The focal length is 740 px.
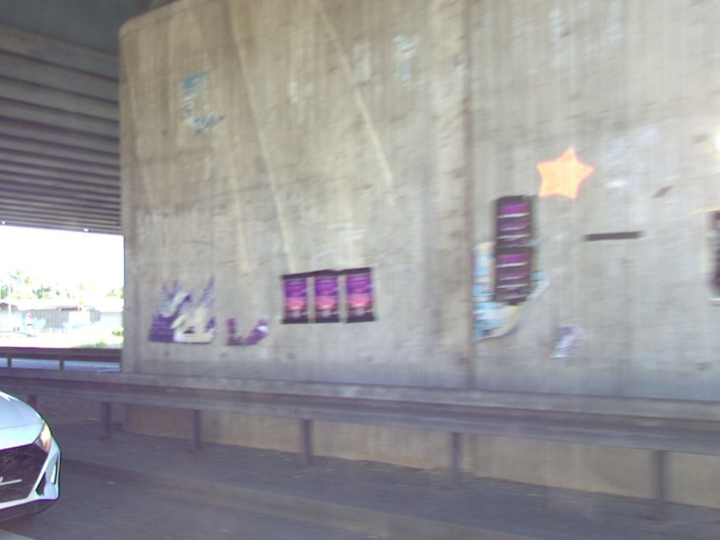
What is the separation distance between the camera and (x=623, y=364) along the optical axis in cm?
567

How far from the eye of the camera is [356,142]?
685 cm

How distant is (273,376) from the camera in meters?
7.16

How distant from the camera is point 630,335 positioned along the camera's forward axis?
18.6ft

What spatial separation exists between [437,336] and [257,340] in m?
1.85

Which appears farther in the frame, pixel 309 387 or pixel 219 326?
pixel 219 326

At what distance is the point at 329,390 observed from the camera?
578 cm

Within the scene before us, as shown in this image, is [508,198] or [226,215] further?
[226,215]

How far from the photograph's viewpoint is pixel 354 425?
669cm

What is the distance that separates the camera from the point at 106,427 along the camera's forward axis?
8476 millimetres

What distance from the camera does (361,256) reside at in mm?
6734

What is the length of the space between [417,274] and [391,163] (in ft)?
3.17

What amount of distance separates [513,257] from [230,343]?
9.51 ft

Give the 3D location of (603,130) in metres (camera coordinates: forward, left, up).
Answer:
(5.81, -1.68, 0.95)

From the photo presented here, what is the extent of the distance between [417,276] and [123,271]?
3.69 metres

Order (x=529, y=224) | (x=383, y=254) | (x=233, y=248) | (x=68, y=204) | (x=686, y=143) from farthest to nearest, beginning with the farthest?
(x=68, y=204) → (x=233, y=248) → (x=383, y=254) → (x=529, y=224) → (x=686, y=143)

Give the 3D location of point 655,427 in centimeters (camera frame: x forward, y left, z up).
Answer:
(470, -168, -90)

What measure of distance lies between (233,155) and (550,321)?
11.3 ft

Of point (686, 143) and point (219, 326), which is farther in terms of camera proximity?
point (219, 326)

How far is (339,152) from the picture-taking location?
690 centimetres

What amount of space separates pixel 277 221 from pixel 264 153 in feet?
2.20

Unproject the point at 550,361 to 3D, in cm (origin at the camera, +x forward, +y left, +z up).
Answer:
(593, -139, -68)

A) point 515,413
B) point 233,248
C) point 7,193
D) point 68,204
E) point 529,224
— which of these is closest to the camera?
point 515,413
